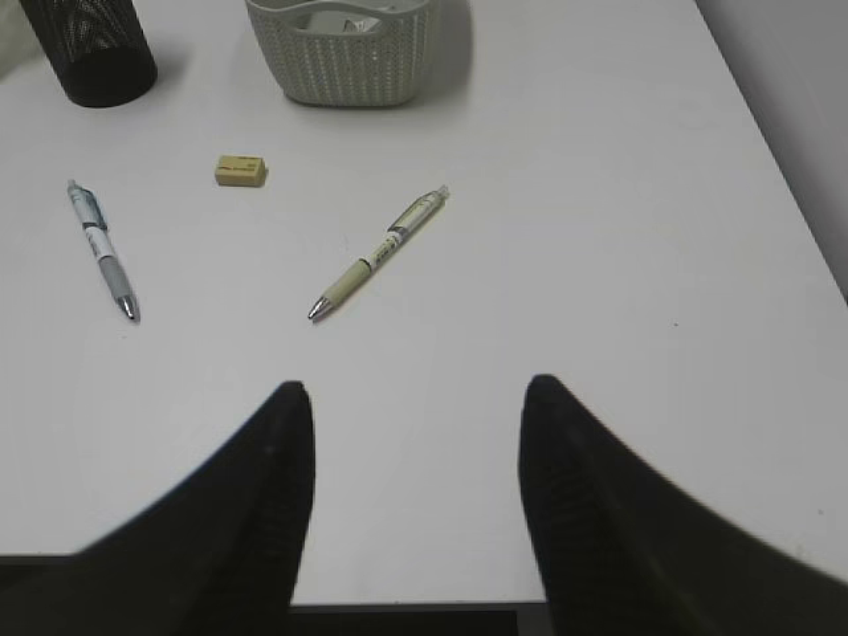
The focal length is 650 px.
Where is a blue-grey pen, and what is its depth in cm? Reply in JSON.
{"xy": [101, 249], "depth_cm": 43.3}
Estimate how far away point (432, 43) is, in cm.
50.6
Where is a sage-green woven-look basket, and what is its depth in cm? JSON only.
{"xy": [355, 57], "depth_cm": 48.7}
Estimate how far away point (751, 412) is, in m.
0.369
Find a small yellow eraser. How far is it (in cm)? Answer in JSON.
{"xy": [241, 171], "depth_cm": 47.8}
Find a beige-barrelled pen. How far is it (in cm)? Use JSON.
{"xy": [378, 252], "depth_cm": 43.0}
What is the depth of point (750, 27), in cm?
57.0
